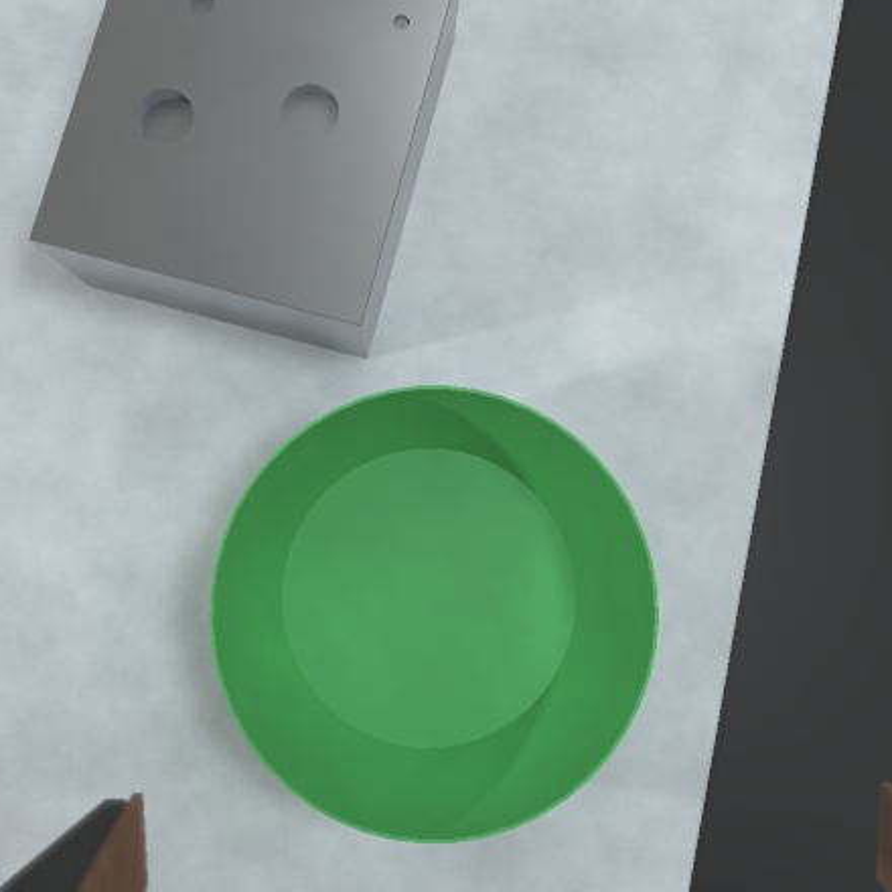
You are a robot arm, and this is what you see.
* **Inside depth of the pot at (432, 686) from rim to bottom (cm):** 6.9
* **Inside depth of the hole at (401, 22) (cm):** 0.3
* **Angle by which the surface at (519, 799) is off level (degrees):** 80
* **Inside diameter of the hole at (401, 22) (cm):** 0.7
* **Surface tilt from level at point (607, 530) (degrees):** 75
